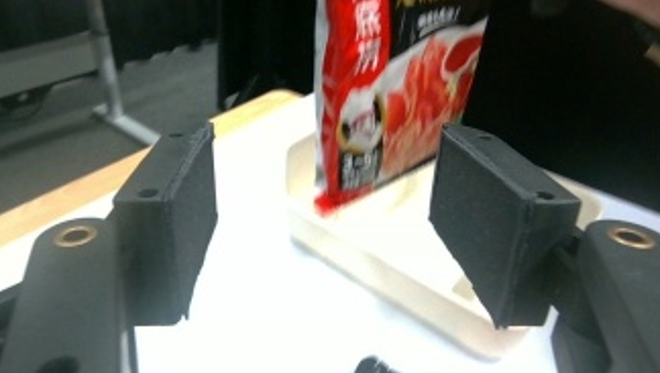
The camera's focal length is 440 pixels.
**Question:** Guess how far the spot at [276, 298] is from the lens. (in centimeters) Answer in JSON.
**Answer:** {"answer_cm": 36.6}

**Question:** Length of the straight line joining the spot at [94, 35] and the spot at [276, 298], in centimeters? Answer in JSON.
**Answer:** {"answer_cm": 164.3}

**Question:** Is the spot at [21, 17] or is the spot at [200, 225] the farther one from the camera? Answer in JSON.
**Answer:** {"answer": "spot at [21, 17]"}

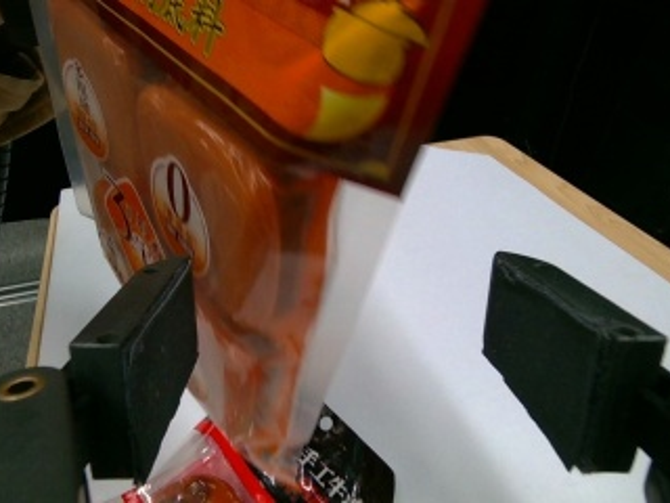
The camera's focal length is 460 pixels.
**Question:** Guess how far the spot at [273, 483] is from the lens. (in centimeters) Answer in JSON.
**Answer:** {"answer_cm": 24.2}

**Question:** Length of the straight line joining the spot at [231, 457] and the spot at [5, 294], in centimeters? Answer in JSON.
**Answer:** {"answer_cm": 136.2}

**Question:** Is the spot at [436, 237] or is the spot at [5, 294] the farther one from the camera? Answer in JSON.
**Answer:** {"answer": "spot at [5, 294]"}

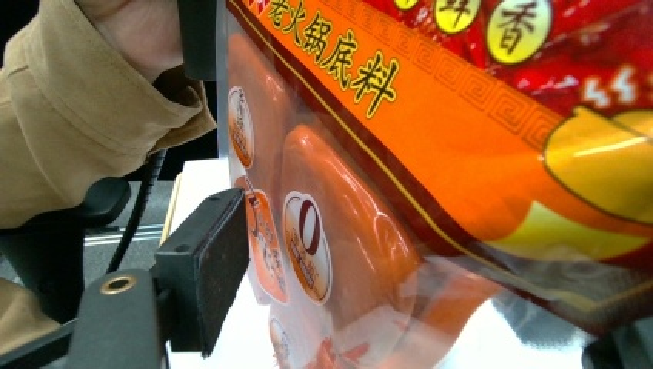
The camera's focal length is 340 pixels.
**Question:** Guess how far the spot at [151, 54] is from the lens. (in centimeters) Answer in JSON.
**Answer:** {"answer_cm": 21.9}

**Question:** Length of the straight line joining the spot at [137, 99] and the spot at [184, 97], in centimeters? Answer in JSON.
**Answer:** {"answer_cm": 3.7}

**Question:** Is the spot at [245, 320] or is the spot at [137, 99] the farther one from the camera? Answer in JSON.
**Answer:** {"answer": "spot at [245, 320]"}

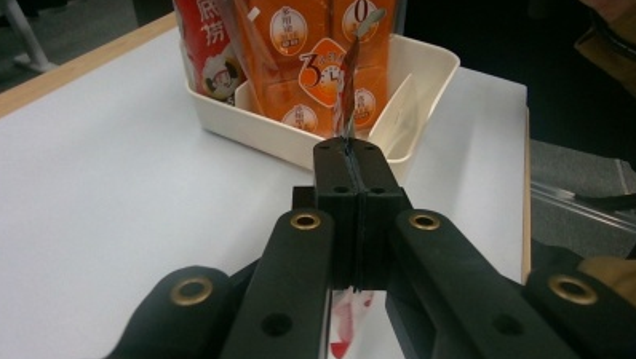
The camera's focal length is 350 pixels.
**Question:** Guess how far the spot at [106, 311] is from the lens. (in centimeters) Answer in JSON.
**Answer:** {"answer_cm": 22.7}

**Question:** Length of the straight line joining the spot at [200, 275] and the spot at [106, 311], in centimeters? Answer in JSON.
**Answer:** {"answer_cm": 21.3}

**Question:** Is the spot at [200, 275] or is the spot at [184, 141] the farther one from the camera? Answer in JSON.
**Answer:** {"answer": "spot at [184, 141]"}

